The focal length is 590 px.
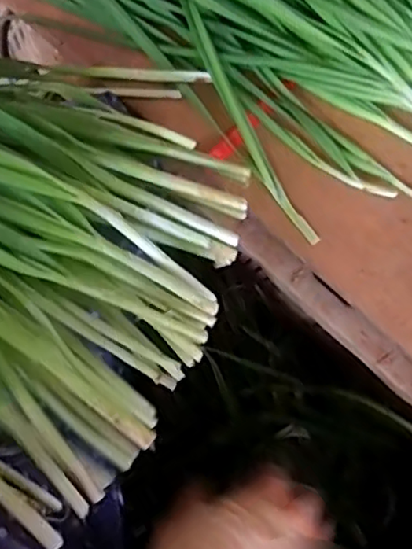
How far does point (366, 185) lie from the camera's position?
424 millimetres

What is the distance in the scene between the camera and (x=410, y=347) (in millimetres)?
419

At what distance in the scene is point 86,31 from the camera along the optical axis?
421 mm

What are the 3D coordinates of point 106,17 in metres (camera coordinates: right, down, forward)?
(-0.074, -0.192, 0.420)

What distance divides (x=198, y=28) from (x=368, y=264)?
0.660ft

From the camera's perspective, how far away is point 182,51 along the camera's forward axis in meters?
0.417

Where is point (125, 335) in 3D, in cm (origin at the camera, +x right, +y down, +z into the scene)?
(-4.5, 3.2, 33.0)

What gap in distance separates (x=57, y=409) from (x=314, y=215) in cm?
21.3

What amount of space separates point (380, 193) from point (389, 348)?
10.8 cm

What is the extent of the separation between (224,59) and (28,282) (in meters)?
0.212

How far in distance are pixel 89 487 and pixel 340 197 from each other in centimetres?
24.9

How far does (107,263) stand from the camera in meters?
0.313

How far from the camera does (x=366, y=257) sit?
0.420 meters

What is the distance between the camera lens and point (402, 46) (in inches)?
14.91

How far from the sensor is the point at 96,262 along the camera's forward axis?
311mm

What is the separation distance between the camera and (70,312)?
326 millimetres

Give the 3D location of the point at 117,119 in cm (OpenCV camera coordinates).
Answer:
(-5.6, -9.8, 36.0)
